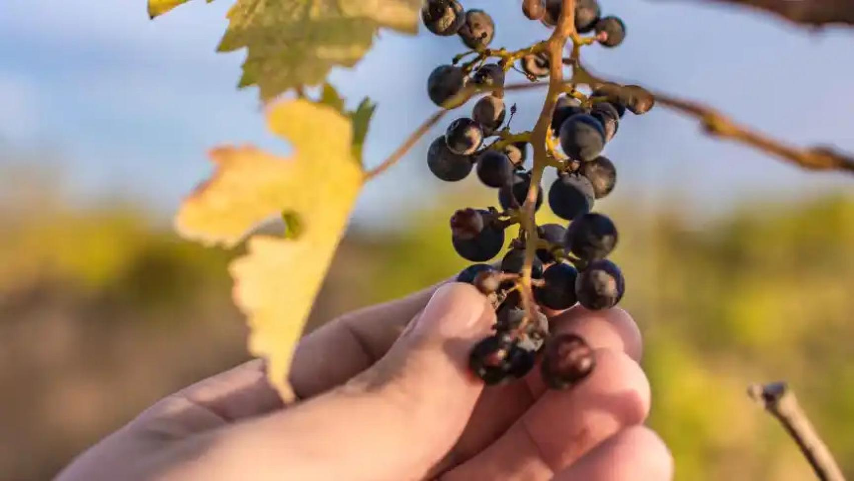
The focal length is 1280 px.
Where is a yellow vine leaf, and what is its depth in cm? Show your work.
Location: (294, 197)
Edges: (271, 382), (302, 100)
Apparent span = √((302 − 271)² + (382 − 100)²) = 284 px
Real span ≈ 7.5 cm
Distance = focal length × real span ÷ apparent span = 1280 × 7.5 ÷ 284 = 33.8 cm
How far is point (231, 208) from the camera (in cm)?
33.9
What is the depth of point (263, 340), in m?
0.328
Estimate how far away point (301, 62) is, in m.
0.356
